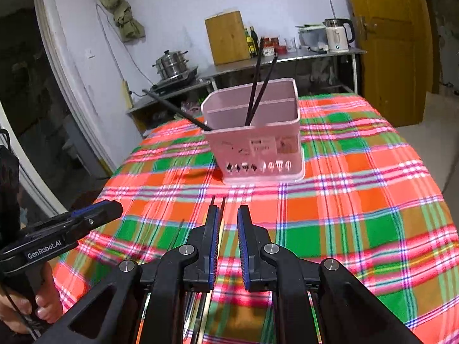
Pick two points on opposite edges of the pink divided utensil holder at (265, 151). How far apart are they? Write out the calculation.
Actual size ~ 13.7 cm
Opposite edges: (205, 137), (299, 129)
Size in the image = sqrt((299 - 205)**2 + (137 - 129)**2) = 94 px
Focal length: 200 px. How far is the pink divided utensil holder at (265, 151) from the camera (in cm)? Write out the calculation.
Depth = focal length * actual size / size in the image = 200 * 13.7 / 94 = 29.1 cm
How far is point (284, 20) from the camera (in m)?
1.229
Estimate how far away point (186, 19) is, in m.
1.317
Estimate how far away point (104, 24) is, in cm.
105.2
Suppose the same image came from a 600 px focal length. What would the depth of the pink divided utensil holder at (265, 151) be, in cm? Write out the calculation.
Depth = focal length * actual size / size in the image = 600 * 13.7 / 94 = 87.4 cm
